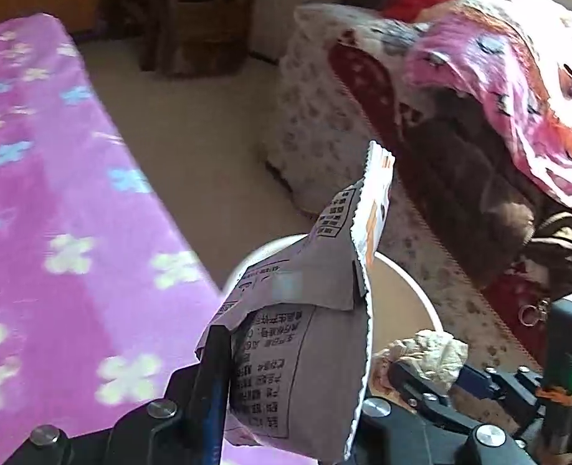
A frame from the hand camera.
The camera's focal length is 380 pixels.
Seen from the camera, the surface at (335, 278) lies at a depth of 8.8 centimeters.
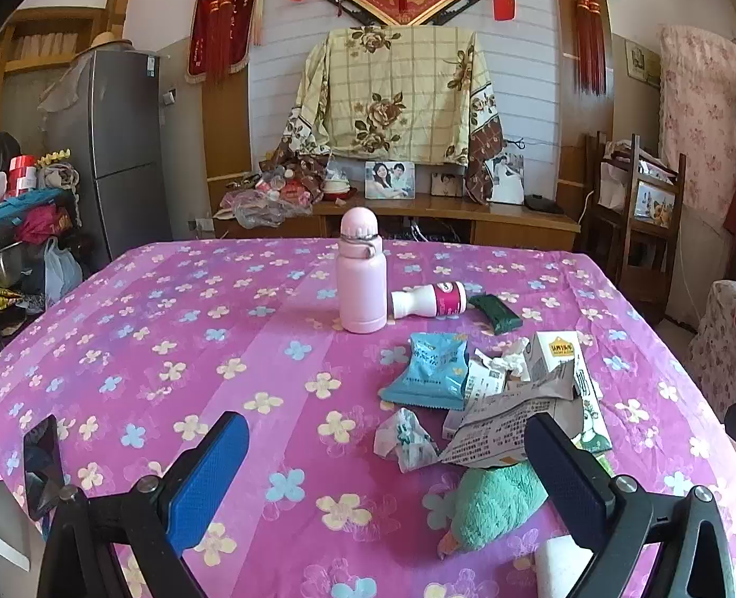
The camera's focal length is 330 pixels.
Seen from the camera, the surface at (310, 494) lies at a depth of 23.6 centimeters.
